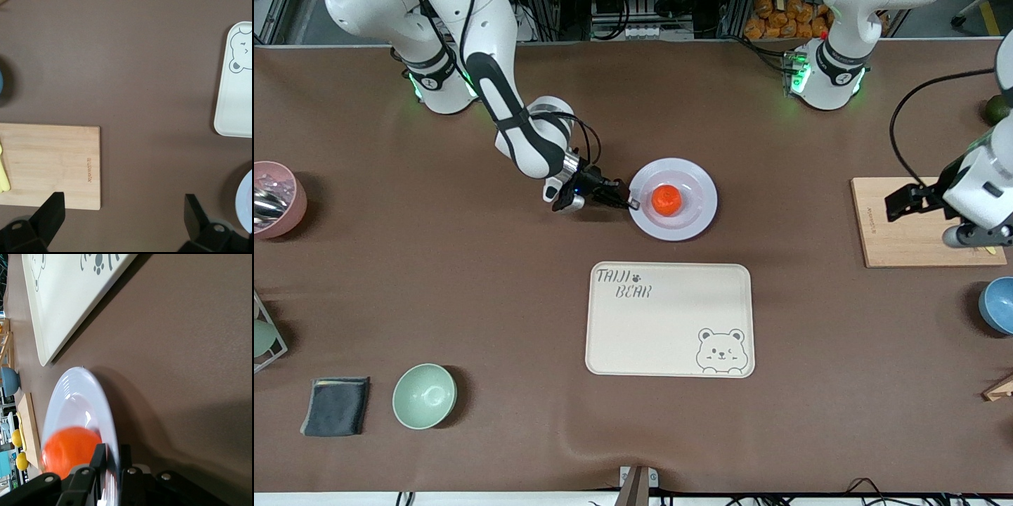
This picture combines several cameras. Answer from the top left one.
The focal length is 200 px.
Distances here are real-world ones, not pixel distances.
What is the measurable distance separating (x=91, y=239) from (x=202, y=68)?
573 millimetres

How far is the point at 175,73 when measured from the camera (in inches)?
19.14

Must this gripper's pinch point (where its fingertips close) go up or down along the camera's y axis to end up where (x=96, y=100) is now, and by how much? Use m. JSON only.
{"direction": "up", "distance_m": 0.128}

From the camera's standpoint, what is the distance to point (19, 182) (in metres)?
0.571

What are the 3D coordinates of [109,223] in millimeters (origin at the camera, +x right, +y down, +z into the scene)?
(-48, 284, 592)

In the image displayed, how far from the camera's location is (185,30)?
0.463m

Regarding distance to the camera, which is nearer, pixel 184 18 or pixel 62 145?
pixel 184 18

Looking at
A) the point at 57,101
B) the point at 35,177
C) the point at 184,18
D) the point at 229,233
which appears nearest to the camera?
the point at 229,233

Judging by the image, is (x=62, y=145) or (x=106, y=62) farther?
(x=62, y=145)

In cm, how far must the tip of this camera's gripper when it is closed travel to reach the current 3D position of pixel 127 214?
45.9

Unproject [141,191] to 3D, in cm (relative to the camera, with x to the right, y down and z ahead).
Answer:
(4.3, 18.2, 56.1)

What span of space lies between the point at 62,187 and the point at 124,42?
41.3cm

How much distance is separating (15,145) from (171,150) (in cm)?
40.8

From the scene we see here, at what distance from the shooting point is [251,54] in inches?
18.07

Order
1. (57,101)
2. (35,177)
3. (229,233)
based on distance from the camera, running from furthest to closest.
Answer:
(35,177)
(57,101)
(229,233)

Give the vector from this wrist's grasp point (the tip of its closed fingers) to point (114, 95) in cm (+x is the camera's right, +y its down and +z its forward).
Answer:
(-2.7, -13.9, 34.6)

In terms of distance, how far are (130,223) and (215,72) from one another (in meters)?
0.471

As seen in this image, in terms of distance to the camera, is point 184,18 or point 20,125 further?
point 20,125

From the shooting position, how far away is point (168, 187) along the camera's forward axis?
1.812 ft

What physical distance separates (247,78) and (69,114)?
1.468ft

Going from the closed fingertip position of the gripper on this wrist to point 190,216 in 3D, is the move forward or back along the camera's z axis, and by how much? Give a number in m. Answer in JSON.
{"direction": "back", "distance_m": 0.035}

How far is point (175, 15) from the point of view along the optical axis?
0.458 metres

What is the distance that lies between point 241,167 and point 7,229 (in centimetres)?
56.4

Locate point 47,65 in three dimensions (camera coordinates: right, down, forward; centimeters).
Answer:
(-19.0, -14.7, 50.7)

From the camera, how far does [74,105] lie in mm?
523

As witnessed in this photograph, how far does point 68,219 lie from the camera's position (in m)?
0.599

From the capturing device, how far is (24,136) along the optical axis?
0.539 m
